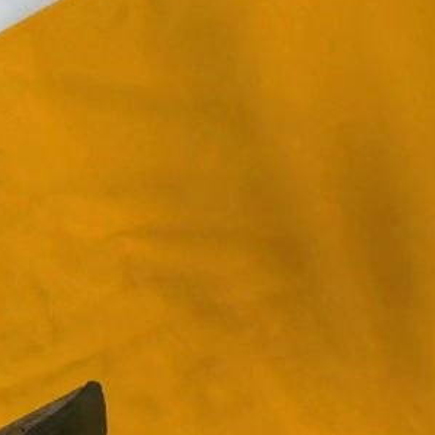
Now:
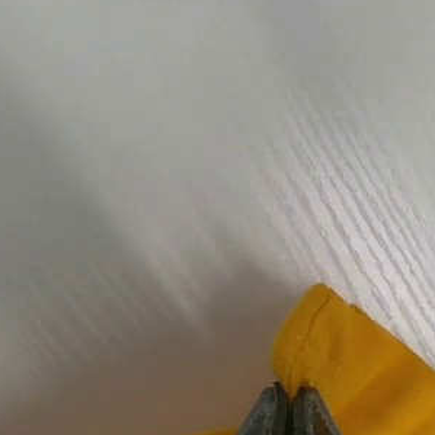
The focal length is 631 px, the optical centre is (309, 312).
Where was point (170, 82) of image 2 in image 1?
out of view
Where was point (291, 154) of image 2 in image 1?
out of view
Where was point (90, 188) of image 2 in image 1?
out of view
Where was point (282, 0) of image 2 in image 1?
out of view
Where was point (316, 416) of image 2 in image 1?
on the gripper
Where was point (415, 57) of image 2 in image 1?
out of view
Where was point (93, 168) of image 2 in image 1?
out of view
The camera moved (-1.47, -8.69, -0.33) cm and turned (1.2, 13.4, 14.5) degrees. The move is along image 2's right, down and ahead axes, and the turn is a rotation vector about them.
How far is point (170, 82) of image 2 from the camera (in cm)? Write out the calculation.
Same point in image 1: out of view, so can't triangulate
Depth ≈ 17.4 cm
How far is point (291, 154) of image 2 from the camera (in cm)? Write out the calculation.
Same point in image 1: out of view, so can't triangulate
Depth ≈ 18.4 cm
